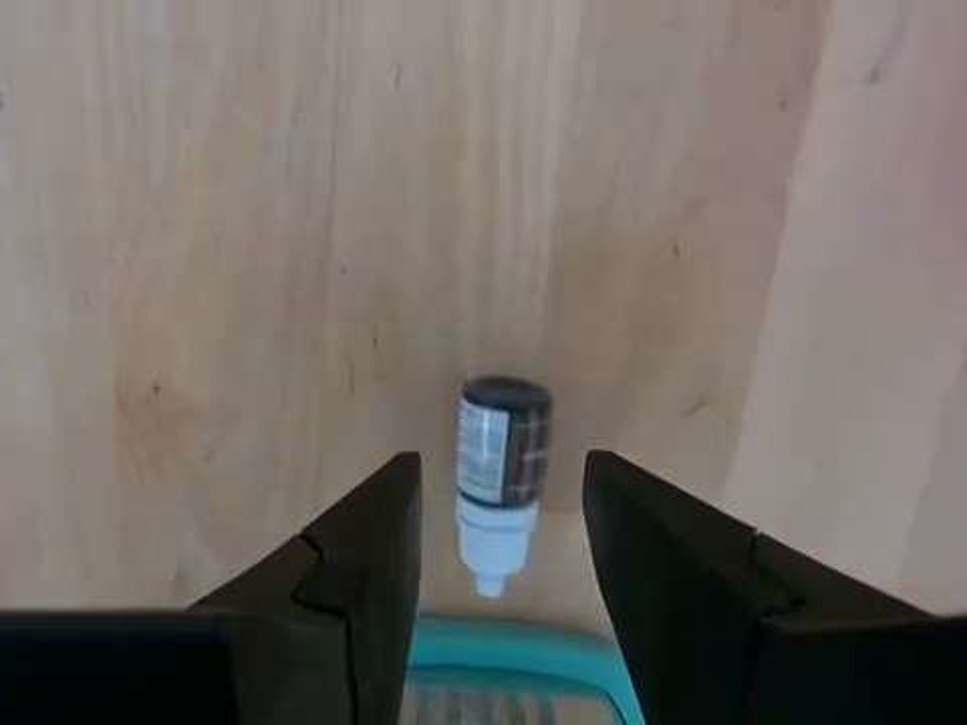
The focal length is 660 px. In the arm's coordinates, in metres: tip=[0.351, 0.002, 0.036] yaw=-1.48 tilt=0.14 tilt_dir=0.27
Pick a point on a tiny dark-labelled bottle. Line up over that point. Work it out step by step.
Tiny dark-labelled bottle: pixel (502, 460)
Where the gripper would land: (493, 430)
Error right in the image ≈ 0.002 m
Error up in the image ≈ -0.007 m
Image right, in the arm's axes = (cos(yaw), sin(yaw)) = (cos(-1.48), sin(-1.48)) = (0.091, -0.996)
Image up, in the arm's axes = (-sin(yaw), cos(yaw)) = (0.996, 0.091)
Move = error right × image right + error up × image up = 0.002 × (0.091, -0.996) + (-0.007) × (0.996, 0.091) = (-0.007, -0.003) m
Target = tip + move = (0.351, 0.002) + (-0.007, -0.003) = (0.344, -0.001) m
Length of the move = √((-0.007)² + (-0.003)²) = 0.008 m
Lined up to begin with (within 0.02 m)? 0.008 < 0.02, so yes
